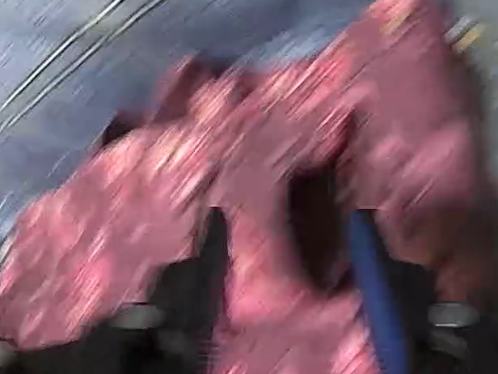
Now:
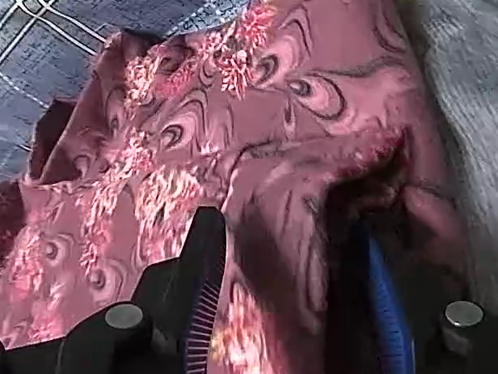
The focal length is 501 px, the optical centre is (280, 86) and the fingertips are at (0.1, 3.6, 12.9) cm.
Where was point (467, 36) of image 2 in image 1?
out of view
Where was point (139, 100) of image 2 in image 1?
[206, 123]
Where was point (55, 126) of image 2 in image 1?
[116, 138]
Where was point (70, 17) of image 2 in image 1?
[143, 40]
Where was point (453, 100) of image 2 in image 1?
out of view
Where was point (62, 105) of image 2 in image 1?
[125, 119]
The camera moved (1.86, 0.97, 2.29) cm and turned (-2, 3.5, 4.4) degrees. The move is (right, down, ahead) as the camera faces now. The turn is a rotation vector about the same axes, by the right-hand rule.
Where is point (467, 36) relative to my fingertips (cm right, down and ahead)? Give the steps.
In image 1: out of view, so can't triangulate
Depth ≈ 14.8 cm
Right of the camera ≈ 5.8 cm
Down from the camera ≈ -1.6 cm
From the fingertips = (right, down, depth) - fingertips = (5.8, -1.6, 14.8) - (0.1, 3.6, 12.9) = (5.7, -5.2, 1.9) cm
Would closing now pinch that exact spot? no
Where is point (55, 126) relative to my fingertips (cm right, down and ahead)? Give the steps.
In image 1: (116, 138)
Lens distortion: too large to triangulate
Depth ≈ 31.7 cm
Right of the camera ≈ -15.4 cm
Down from the camera ≈ 2.7 cm
From the fingertips = (right, down, depth) - fingertips = (-15.4, 2.7, 31.7) - (0.1, 3.6, 12.9) = (-15.5, -0.9, 18.8) cm
Would closing now pinch that exact spot? no
